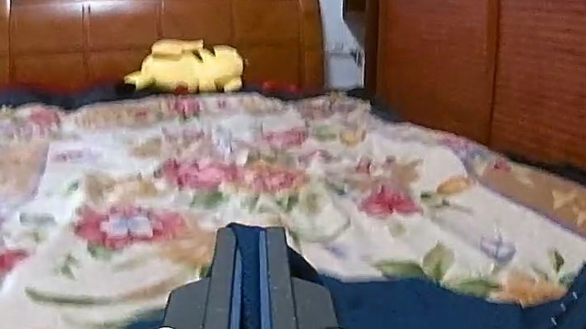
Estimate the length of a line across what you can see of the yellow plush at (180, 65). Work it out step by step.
True span ≈ 35.4 cm
Endpoints: (142, 65), (243, 65)
Apparent span = 243 − 142 = 101 px
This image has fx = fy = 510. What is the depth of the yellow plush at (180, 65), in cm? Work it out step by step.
Depth = focal length × true span / apparent span = 510 × 35.4 / 101 = 178.8 cm
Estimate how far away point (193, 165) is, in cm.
114.9
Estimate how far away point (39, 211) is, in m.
0.856
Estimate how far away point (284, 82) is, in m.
2.023
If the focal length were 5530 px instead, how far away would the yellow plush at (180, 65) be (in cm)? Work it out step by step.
Depth = focal length × true span / apparent span = 5530 × 35.4 / 101 = 1938.2 cm
